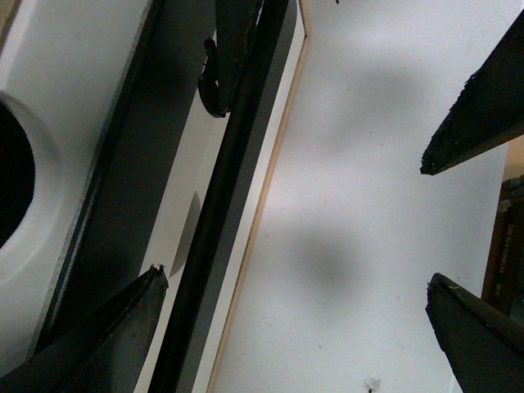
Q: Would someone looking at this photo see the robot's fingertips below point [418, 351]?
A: No.
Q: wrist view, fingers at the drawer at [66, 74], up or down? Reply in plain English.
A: To aim directly at the drawer at [66, 74], the end effector must shift, in its own camera frame, up.
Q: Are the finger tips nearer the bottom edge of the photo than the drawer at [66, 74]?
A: Yes.
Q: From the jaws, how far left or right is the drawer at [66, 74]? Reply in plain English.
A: The left/right gap between the gripper fingers and the drawer at [66, 74] measures 5.2 centimeters left.
